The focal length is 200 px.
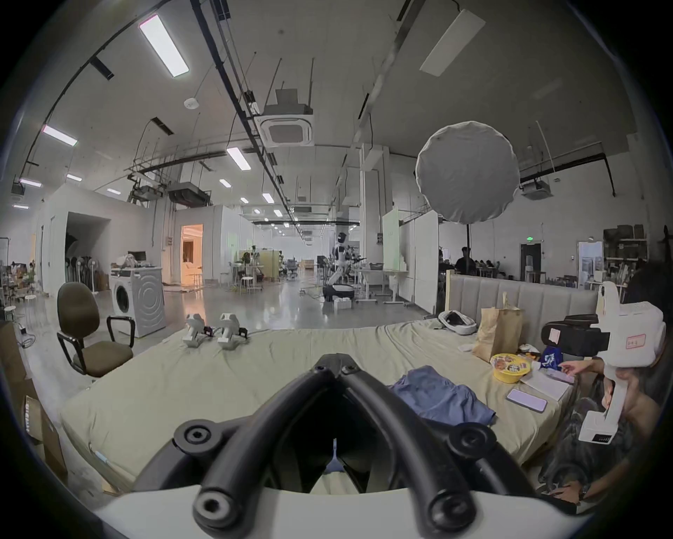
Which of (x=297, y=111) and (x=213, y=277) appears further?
(x=213, y=277)

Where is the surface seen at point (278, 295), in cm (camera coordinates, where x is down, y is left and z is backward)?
(67.6, 155.5, -516.6)

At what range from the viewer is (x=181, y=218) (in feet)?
19.538

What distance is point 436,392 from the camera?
549 millimetres

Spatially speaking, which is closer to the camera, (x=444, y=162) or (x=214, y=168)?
(x=444, y=162)

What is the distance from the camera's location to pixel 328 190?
7.985 m

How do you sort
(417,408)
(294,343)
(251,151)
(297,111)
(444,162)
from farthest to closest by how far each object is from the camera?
(251,151), (297,111), (444,162), (294,343), (417,408)

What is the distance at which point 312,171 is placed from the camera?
7.568 meters

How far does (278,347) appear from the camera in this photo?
973 millimetres

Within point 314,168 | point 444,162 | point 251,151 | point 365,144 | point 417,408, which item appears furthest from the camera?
point 314,168

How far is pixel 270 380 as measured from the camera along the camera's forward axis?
652mm

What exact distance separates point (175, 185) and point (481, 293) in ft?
25.911

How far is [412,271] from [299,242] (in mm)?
4975

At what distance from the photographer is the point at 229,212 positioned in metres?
6.661

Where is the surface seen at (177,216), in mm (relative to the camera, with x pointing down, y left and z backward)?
(-2072, 6120, -5918)

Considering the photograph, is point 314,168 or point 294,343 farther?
point 314,168

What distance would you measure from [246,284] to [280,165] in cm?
490.6

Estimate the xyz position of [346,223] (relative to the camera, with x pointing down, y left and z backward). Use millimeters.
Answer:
(-1808, -369, -7511)

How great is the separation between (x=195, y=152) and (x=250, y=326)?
6.193m

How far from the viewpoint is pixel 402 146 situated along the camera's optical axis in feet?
19.258

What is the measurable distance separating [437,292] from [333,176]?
6.570m

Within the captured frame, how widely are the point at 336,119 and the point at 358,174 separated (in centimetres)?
251.9

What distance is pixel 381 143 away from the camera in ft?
19.173
